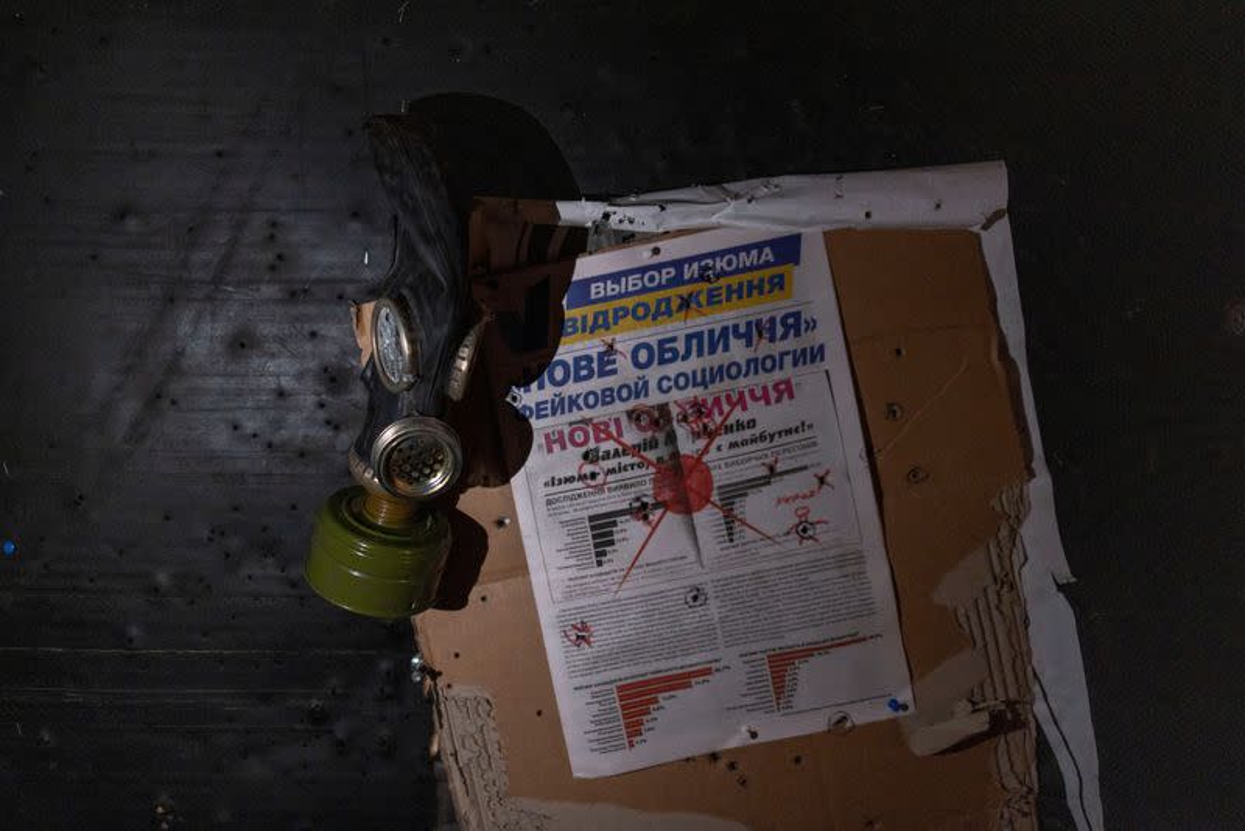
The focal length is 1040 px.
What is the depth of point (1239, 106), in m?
0.851
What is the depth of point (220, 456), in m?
0.884
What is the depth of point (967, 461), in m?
0.861
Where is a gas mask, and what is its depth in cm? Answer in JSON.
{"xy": [403, 400], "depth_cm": 77.1}
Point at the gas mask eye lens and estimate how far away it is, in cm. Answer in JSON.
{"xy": [394, 344], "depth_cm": 75.9}
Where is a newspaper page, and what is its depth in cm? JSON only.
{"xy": [707, 504], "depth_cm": 86.3}
